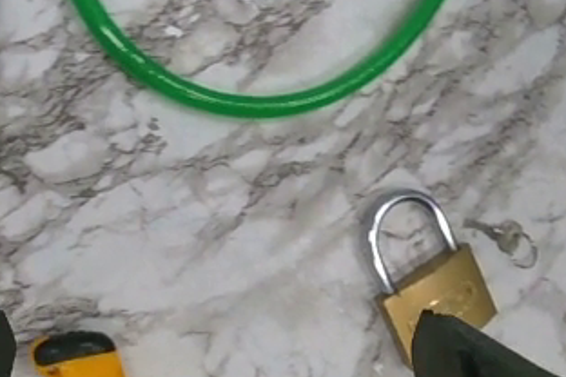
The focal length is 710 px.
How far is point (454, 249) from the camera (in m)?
0.426
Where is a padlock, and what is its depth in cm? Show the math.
Pixel: (448, 285)
Endpoints: (383, 287), (469, 247)
Apparent size = √((469 − 383)² + (287 − 247)²) = 95 px
True size ≈ 5.7 cm
Depth = focal length × true size / apparent size = 710 × 5.7 / 95 = 42.6 cm
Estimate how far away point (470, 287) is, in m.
0.423
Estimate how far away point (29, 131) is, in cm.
34.2
